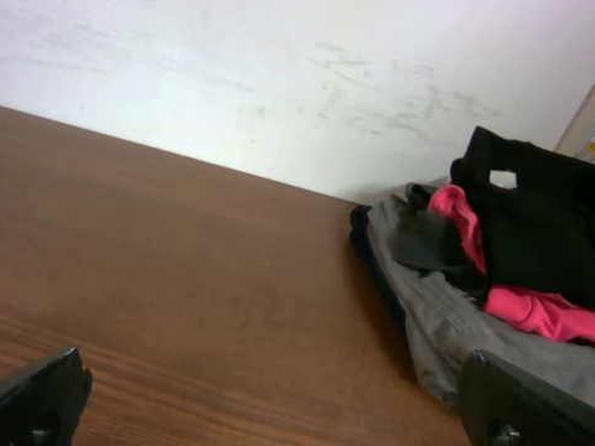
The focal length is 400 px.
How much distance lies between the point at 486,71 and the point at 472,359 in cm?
53.8

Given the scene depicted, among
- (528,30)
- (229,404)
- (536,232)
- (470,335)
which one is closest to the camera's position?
(229,404)

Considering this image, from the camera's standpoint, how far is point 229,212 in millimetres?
504

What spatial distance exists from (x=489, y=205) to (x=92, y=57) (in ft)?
1.800

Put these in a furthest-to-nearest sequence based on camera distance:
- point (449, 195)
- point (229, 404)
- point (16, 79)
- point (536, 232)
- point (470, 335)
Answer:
1. point (16, 79)
2. point (449, 195)
3. point (536, 232)
4. point (470, 335)
5. point (229, 404)

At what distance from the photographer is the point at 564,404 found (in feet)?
0.226

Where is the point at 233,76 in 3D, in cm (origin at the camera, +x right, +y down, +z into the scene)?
(-9.0, -20.6, 55.8)

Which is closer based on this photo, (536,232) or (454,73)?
(536,232)

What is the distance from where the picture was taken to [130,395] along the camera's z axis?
0.843 feet

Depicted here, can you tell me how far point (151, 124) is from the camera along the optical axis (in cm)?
59.7

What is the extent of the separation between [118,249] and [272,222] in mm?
194

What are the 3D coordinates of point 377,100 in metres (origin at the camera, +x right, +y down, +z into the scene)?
(0.110, -0.169, 0.562)

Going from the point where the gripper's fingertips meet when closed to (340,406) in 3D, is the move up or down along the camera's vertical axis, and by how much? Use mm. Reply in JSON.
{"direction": "down", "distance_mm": 101}

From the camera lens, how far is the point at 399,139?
585 millimetres

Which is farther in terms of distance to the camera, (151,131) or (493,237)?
(151,131)

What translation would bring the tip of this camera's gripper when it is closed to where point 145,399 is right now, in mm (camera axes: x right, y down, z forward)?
(-93, 82, 163)

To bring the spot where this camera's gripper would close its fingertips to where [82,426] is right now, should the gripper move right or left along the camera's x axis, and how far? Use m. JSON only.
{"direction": "left", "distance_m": 0.122}

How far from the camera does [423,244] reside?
1.282 ft

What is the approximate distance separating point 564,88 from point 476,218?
12.17 inches

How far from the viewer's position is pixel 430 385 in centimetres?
31.5

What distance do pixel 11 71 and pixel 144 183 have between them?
0.977 feet

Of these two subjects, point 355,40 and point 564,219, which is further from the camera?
point 355,40

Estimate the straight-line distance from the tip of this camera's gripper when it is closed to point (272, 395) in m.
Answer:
0.214

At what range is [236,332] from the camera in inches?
13.05

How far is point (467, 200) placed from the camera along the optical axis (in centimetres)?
38.0

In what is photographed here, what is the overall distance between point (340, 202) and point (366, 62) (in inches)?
7.94

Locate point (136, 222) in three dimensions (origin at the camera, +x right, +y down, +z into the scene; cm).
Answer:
(-17.6, -0.1, 42.9)
